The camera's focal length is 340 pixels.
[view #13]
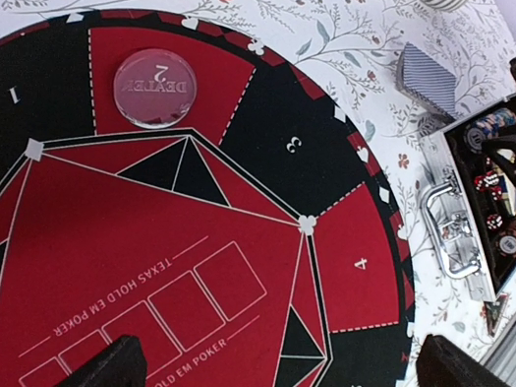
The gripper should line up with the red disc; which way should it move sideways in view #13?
left
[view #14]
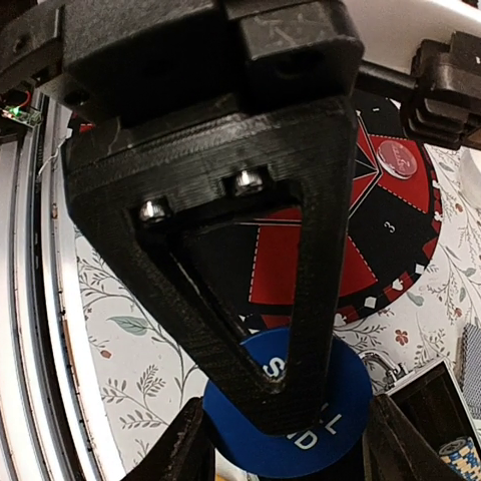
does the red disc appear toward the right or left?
right
